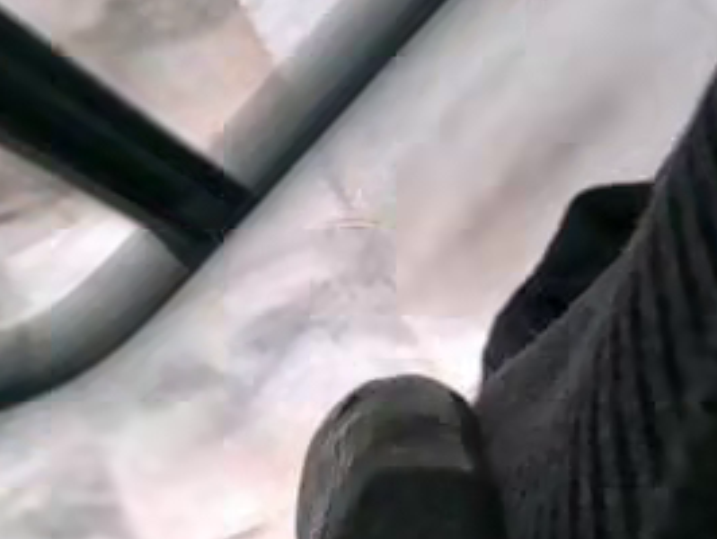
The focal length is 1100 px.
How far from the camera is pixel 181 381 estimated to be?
87.9cm

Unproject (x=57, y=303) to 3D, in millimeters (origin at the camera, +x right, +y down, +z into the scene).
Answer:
(-259, 30, 955)

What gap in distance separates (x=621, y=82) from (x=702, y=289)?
2.640ft

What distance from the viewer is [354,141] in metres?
0.90

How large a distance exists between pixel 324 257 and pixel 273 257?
4.6 centimetres

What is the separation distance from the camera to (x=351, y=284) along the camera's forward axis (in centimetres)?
85.2

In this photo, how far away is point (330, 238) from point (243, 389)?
0.451 feet

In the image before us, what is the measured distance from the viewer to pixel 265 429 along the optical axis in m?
0.84

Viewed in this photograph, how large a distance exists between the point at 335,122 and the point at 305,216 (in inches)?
3.36

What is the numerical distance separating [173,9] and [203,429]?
40.5 cm

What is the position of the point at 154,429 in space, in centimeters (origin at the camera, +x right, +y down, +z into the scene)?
(-16.2, 12.9, 87.3)

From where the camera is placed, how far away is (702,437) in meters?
0.06

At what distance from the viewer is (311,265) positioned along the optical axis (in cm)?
87.2

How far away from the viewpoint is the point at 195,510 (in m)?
0.83

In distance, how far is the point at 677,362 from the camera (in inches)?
2.58

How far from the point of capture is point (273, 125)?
0.94 m

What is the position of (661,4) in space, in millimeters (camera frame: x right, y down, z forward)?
(234, -204, 848)
